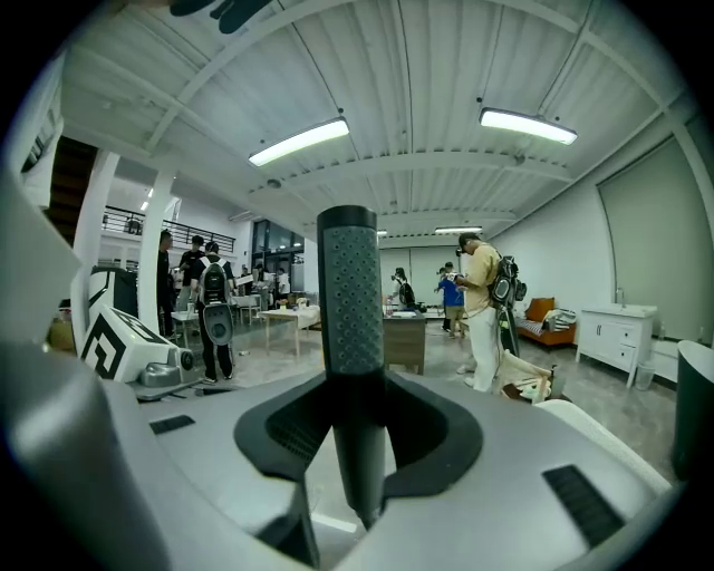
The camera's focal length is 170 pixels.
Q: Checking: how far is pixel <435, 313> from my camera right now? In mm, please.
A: 4611 millimeters
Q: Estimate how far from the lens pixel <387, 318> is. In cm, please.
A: 188.1 centimeters
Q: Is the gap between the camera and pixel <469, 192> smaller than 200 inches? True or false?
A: True
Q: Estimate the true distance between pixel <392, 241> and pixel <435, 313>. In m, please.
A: 2.439 meters
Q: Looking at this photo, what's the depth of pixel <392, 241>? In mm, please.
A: 4688 millimeters
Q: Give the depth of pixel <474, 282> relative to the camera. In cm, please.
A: 121.0 centimeters
